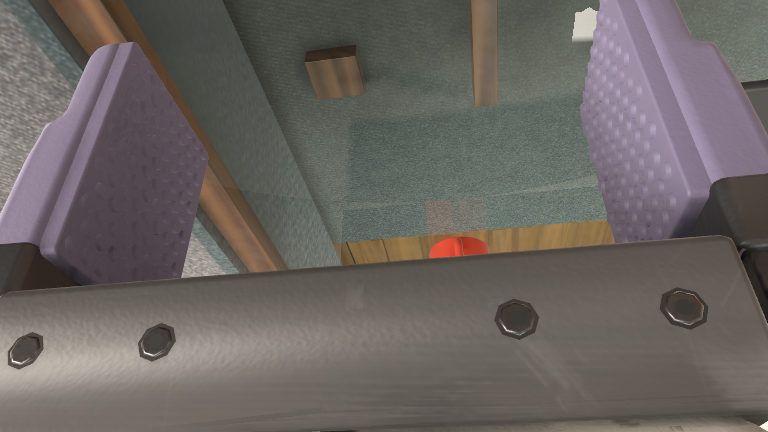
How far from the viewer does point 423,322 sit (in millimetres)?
65

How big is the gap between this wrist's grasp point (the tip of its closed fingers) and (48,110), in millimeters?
619

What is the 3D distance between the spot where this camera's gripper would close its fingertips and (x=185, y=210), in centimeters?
5.4

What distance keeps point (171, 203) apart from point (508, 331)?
0.090 meters

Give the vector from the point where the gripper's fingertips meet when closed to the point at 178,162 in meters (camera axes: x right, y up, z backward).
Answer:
(-0.046, -0.018, -0.004)

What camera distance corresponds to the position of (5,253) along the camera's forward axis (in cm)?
8.8

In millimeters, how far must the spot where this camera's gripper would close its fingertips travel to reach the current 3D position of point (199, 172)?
51

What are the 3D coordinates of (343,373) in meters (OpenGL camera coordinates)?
(-0.005, -0.018, -0.063)

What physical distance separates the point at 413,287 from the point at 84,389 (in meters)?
0.041

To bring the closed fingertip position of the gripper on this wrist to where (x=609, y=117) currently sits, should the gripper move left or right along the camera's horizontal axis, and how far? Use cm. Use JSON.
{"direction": "right", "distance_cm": 4.7}

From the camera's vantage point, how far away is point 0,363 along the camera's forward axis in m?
0.071

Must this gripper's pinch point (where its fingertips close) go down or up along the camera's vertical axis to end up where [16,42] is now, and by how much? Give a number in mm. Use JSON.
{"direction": "up", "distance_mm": 137}

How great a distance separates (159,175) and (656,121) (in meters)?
0.098

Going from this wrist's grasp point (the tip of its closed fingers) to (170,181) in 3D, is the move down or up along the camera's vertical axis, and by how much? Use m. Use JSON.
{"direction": "down", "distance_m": 0.023}

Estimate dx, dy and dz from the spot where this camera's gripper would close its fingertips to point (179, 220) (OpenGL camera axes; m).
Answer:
(-0.045, -0.032, -0.002)

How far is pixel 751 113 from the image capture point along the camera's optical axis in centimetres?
8.2

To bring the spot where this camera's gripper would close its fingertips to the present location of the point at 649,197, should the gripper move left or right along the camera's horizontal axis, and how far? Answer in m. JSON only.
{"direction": "right", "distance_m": 0.045}

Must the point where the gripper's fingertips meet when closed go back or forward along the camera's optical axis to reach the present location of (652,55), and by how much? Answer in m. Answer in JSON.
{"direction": "back", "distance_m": 0.035}

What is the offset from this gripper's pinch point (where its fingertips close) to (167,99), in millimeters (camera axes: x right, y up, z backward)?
(-47, -4, 0)

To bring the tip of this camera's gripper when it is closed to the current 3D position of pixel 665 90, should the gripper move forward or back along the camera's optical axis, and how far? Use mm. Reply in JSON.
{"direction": "back", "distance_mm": 40}
